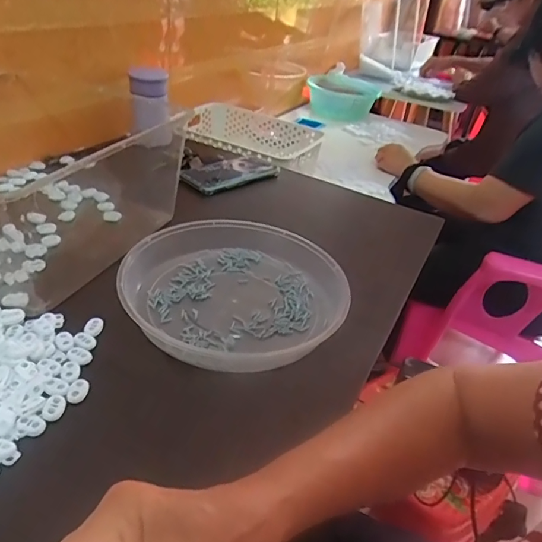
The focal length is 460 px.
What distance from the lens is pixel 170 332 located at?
0.46 meters

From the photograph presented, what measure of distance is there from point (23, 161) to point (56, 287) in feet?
1.19

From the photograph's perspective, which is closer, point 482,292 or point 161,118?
point 161,118

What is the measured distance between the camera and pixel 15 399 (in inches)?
14.02

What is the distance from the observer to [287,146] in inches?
43.83

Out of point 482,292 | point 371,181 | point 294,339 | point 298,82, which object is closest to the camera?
point 294,339

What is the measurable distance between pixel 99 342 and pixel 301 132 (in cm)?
78.9

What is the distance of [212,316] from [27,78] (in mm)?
490

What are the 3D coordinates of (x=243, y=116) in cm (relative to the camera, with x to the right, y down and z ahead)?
(-6.6, -37.4, 111.4)

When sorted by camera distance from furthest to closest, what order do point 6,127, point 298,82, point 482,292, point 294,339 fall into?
point 298,82 → point 482,292 → point 6,127 → point 294,339

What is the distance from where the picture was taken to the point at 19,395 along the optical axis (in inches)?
14.22

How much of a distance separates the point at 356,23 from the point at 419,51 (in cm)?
51.8

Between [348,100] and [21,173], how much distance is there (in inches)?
43.55

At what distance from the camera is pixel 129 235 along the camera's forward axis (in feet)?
1.91

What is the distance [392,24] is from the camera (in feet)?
7.66

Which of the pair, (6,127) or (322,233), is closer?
(6,127)

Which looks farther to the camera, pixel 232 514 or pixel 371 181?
pixel 371 181

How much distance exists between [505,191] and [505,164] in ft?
0.42

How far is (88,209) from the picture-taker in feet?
2.10

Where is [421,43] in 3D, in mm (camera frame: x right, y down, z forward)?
(813, -1228, 2494)

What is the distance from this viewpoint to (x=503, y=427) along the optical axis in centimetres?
31.5

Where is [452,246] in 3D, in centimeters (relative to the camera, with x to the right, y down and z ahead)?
(46.4, -6.4, 117.8)

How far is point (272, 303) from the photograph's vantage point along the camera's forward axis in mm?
504
